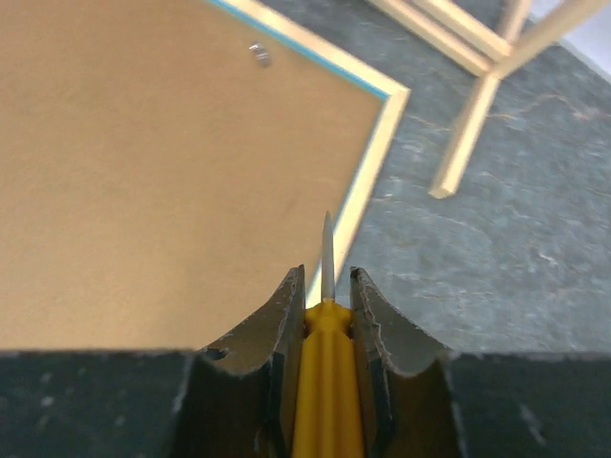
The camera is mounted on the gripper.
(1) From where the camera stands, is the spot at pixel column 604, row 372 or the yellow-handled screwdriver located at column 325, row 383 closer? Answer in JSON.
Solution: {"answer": "spot at pixel column 604, row 372"}
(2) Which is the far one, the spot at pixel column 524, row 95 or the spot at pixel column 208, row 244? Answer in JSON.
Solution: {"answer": "spot at pixel column 524, row 95"}
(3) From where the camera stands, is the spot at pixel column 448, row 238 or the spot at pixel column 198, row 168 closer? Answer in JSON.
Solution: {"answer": "spot at pixel column 198, row 168"}
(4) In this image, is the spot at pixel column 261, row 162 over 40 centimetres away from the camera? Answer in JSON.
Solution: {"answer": false}
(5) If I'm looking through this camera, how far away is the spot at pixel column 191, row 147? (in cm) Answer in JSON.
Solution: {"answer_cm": 30.2}
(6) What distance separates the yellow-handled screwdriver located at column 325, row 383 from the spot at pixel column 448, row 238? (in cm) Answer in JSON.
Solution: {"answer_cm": 28.9}
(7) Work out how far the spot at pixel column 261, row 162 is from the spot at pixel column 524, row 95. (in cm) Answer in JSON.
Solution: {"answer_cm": 27.8}
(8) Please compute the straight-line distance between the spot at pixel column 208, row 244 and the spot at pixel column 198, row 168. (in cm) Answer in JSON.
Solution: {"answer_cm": 5.5}
